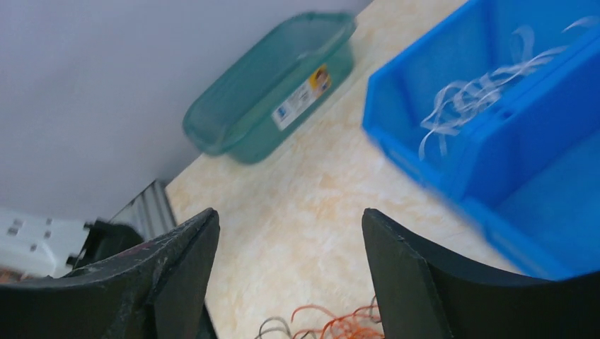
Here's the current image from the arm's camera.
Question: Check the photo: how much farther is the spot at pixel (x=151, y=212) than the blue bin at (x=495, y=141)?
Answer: 38.1 centimetres

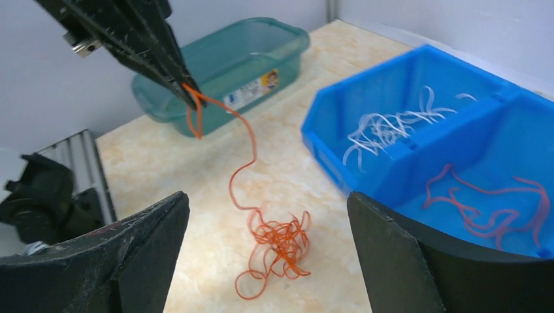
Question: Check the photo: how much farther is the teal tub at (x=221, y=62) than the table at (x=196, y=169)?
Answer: 20.1 centimetres

